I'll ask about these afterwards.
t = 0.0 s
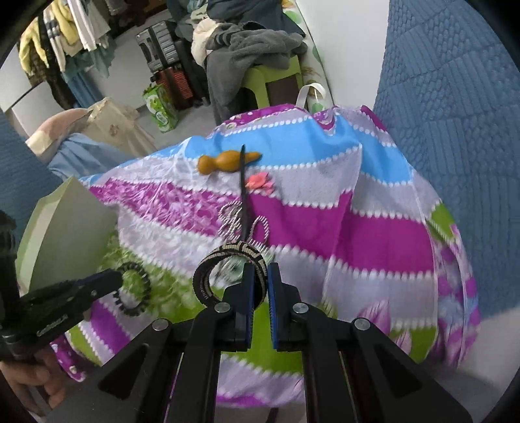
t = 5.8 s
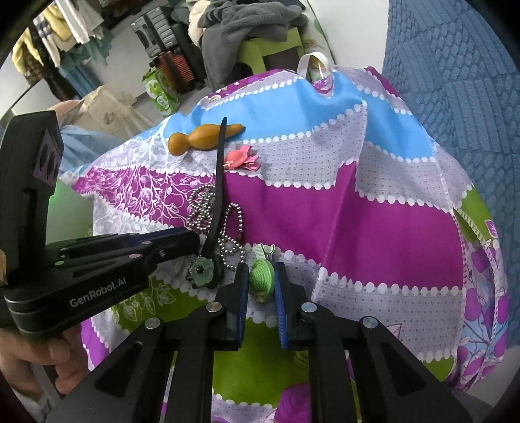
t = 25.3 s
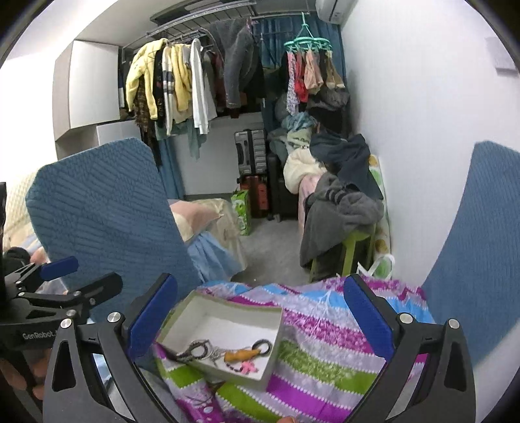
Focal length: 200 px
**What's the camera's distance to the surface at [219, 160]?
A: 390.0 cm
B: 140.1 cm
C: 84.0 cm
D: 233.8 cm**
D

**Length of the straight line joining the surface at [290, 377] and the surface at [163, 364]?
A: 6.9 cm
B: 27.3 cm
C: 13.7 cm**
B

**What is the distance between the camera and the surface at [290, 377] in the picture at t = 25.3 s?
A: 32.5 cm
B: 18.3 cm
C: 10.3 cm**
A

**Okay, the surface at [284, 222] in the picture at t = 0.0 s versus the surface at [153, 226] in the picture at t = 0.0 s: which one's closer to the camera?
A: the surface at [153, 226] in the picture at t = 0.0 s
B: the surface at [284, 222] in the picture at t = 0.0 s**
B

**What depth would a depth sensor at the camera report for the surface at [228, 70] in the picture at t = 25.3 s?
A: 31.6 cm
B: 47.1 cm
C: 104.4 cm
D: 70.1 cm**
C

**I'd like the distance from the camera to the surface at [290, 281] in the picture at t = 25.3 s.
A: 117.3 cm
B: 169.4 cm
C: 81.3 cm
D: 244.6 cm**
A

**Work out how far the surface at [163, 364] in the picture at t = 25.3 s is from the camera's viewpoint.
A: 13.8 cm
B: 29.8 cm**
B

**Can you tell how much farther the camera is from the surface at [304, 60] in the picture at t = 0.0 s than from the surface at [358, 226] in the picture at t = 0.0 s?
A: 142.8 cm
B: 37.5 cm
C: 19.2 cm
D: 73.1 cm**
B

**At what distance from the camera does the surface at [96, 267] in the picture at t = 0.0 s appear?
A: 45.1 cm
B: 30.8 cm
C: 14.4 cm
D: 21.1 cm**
D

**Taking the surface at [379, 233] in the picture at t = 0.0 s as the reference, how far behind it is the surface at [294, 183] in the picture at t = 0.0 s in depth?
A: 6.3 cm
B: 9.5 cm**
A

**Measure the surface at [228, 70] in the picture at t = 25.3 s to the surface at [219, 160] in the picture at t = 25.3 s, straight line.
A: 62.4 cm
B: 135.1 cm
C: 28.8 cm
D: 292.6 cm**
B

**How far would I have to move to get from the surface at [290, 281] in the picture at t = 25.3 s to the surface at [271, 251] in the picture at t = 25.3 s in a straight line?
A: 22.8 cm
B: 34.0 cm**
B

